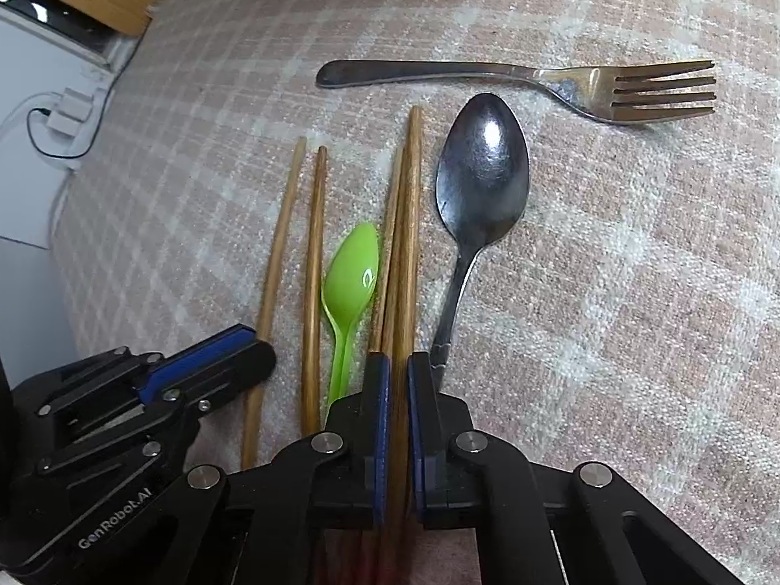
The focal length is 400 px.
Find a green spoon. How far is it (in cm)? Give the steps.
Pixel: (351, 276)
Opposite edges: (326, 406), (360, 222)
Apparent span = sqrt((360 - 326)^2 + (406 - 222)^2) = 187 px
True span ≈ 7.1 cm
Depth = focal length * true span / apparent span = 400 * 7.1 / 187 = 15.2 cm
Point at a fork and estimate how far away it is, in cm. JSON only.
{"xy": [536, 79], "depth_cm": 12.7}
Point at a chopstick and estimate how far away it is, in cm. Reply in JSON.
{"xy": [409, 218], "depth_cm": 14.1}
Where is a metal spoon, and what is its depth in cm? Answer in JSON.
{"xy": [481, 180], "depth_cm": 12.0}
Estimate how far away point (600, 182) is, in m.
0.114
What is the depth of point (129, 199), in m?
0.289
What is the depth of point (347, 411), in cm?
9.5
